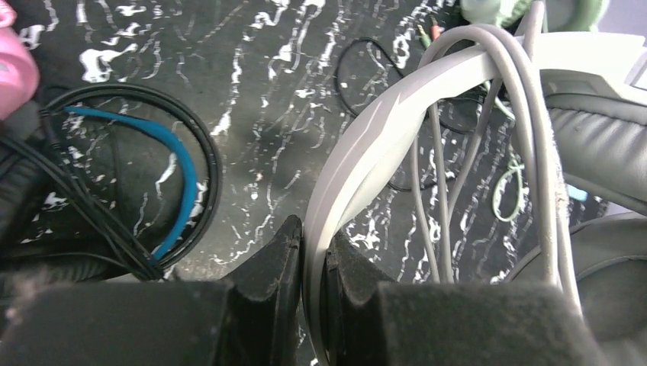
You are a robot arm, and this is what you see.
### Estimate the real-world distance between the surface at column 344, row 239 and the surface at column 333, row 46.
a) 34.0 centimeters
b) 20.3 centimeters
a

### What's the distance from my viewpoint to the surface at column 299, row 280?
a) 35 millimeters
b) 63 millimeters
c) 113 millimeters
c

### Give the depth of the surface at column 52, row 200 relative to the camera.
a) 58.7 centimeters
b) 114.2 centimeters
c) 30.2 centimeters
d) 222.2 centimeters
c

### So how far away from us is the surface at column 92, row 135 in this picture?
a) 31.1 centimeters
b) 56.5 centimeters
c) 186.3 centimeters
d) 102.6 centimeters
a

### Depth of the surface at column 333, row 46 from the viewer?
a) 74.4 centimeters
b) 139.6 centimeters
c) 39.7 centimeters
c

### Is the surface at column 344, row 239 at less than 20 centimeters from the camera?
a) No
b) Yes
b

